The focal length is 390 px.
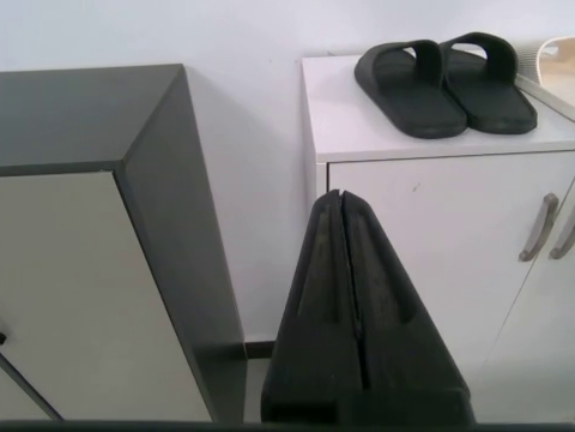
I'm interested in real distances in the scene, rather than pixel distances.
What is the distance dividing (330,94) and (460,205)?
0.558 ft

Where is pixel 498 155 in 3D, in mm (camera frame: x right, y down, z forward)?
(175, -50, 313)

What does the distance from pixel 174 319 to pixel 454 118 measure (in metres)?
0.372

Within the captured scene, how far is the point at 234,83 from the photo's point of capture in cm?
51.3

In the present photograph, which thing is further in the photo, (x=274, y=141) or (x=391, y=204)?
(x=274, y=141)

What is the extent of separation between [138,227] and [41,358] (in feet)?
1.029

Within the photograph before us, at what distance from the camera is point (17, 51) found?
48.6 cm

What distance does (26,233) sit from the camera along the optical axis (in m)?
0.365

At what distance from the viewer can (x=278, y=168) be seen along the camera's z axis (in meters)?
0.607

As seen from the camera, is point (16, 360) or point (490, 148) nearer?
point (490, 148)

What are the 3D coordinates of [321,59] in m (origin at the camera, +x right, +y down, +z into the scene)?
(0.043, -0.192, 0.479)

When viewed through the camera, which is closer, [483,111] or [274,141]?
[483,111]

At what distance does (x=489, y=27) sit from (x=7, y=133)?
0.536 metres

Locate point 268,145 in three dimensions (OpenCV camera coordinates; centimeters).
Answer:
(-2.6, -10.2, 57.7)

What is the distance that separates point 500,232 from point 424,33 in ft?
0.858

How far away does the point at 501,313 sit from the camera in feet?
1.563

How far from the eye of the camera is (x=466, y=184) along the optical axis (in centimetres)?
33.1

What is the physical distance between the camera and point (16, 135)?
36.8 centimetres

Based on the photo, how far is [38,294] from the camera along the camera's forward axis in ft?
1.407

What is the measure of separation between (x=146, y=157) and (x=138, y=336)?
0.238 m

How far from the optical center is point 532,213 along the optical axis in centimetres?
35.3
